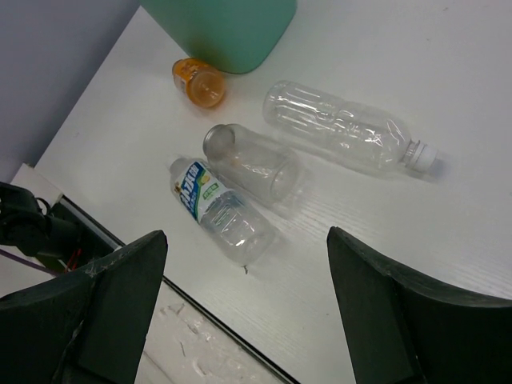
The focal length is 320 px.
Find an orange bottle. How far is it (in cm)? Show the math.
Position in the image: (196, 78)
Edge pixels: (173, 67), (222, 96)
Size in the image = sqrt((222 - 173)^2 + (96 - 67)^2) = 57 px
Physical size: about 9.1 cm
Distance from the camera = focal length * physical size / size in the image = 320 * 9.1 / 57 = 51.1 cm
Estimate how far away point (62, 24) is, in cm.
66.2
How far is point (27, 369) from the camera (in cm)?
6.3
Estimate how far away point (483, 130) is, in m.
0.351
